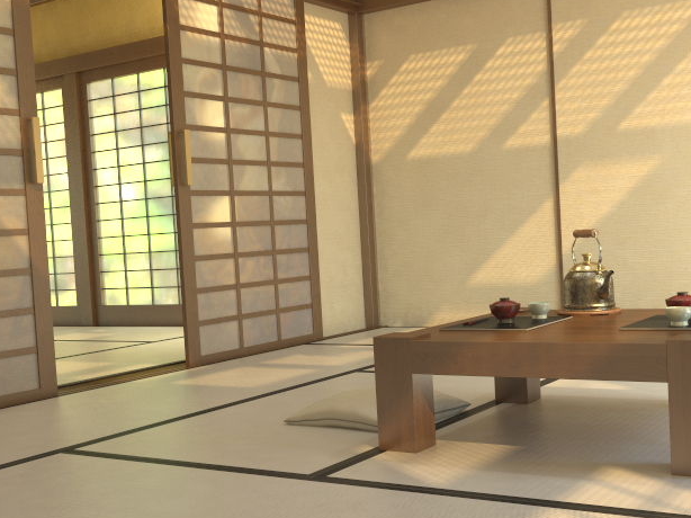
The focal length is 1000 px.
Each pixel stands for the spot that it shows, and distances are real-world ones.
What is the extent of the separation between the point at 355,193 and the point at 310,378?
265 cm

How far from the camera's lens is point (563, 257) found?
6.45m

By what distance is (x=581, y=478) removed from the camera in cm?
261

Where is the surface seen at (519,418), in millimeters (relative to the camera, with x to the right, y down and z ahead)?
(598, 550, 3459)

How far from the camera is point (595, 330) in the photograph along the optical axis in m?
2.99

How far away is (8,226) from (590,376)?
2801 millimetres

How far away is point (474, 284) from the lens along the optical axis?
22.4ft

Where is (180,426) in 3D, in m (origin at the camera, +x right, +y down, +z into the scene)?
(-0.61, 0.62, 3.63)

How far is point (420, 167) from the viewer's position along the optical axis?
699 centimetres

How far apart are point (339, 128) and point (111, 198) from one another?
258 cm

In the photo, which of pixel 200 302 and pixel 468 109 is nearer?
pixel 200 302

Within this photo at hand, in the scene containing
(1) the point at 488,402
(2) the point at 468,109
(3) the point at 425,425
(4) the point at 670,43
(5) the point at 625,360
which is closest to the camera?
(5) the point at 625,360

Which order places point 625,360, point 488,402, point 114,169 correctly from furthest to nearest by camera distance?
point 114,169 > point 488,402 > point 625,360

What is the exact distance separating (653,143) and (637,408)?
297 centimetres

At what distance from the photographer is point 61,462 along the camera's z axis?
3.11m

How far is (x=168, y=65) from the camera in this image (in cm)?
536

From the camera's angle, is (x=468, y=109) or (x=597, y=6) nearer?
(x=597, y=6)

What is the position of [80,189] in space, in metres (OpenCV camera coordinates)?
(-2.33, -0.61, 8.69)

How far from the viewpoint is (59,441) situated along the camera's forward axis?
3.44 meters

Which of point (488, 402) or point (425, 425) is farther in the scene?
point (488, 402)

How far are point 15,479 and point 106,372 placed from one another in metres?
2.47

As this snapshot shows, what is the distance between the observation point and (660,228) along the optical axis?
20.1ft

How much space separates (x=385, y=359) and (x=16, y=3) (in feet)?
8.60
